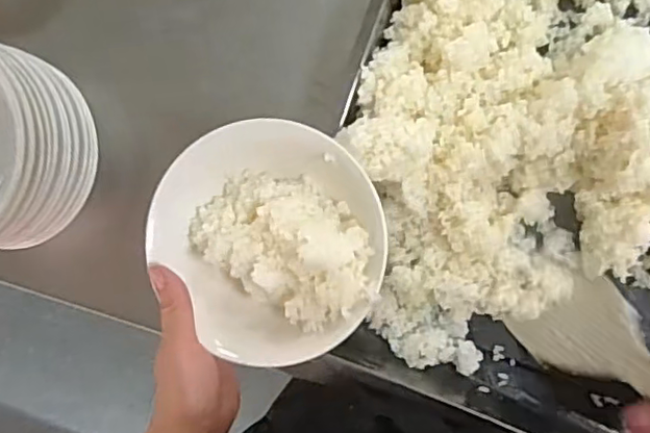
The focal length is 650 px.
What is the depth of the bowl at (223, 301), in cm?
45.8
